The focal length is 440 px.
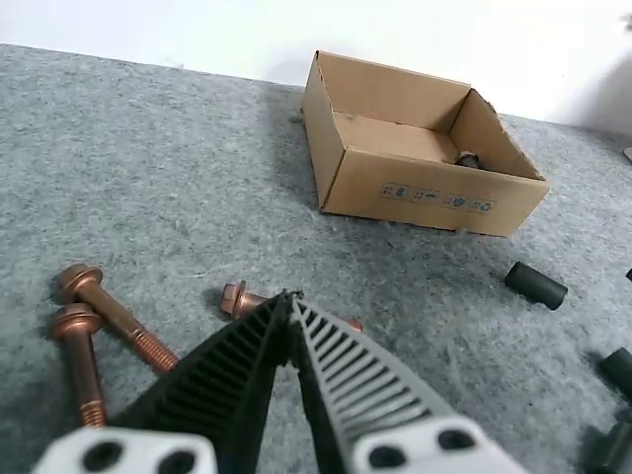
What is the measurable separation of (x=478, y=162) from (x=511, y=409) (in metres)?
0.21

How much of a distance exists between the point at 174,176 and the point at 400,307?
0.17 metres

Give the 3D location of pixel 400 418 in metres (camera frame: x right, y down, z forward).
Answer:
(0.015, 0.032, 0.079)

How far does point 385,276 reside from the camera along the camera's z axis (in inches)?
10.83

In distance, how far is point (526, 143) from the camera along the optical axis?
471 millimetres

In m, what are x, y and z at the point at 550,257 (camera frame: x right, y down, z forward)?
(0.174, 0.016, 0.333)

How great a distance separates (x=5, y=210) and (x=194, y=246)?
9.9cm

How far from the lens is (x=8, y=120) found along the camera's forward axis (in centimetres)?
29.2

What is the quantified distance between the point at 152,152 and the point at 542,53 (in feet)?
1.34

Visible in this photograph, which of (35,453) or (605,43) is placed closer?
(35,453)

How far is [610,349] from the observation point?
0.913 ft

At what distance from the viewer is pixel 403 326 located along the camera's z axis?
24.9 cm

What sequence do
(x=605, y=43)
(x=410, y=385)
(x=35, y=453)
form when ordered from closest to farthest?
(x=410, y=385), (x=35, y=453), (x=605, y=43)

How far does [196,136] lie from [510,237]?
24.8 centimetres

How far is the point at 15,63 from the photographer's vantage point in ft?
1.12

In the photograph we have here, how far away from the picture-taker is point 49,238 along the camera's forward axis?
233 millimetres

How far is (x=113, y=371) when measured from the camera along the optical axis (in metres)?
0.19

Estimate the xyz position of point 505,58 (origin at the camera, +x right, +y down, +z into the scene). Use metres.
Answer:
(0.195, -0.184, 0.464)

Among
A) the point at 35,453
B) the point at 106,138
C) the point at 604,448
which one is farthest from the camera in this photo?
the point at 106,138

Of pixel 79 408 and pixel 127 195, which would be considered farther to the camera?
pixel 127 195

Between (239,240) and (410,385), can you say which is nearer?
(410,385)

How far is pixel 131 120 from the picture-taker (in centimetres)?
32.6

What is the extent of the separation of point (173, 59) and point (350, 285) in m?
0.27
